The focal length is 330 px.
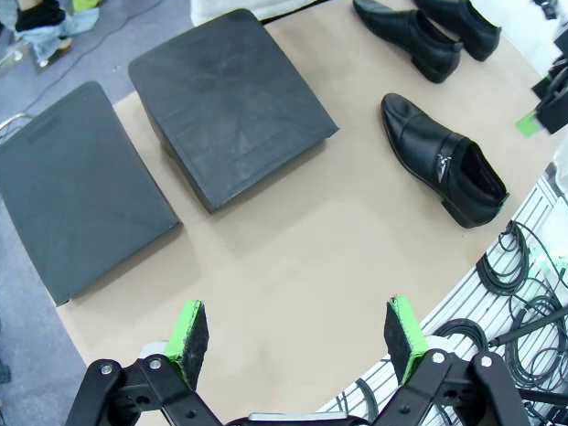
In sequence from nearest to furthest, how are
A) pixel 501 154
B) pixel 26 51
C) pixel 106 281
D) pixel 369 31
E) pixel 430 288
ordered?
pixel 106 281, pixel 430 288, pixel 501 154, pixel 369 31, pixel 26 51

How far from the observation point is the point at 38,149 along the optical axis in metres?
0.366

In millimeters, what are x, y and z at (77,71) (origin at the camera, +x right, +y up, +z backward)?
(-1271, 869, -1618)

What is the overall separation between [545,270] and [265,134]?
74.9 cm

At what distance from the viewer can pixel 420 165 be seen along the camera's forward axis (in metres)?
0.490

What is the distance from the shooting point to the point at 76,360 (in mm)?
1151

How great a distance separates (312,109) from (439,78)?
1.020 feet

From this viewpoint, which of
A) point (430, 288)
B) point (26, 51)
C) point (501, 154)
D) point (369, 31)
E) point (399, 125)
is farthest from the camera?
point (26, 51)

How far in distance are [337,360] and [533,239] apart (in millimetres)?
619

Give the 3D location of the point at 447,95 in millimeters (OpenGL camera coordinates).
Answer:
(331, 239, -584)

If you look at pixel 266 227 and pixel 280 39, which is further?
pixel 280 39

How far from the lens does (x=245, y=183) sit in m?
0.432

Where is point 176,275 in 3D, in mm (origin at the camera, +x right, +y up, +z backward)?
(-153, -89, -449)

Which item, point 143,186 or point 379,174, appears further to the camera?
point 379,174

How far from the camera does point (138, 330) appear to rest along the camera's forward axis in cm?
42.1

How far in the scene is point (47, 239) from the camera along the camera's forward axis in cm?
36.2

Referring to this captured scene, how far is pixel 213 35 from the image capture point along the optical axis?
43.7 centimetres

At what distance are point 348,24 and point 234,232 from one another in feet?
1.644

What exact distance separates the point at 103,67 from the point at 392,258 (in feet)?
6.362

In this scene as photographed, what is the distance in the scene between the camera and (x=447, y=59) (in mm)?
525

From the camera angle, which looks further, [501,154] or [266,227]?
[501,154]

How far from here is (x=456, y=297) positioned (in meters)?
0.616

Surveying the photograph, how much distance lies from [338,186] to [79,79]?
6.136 ft
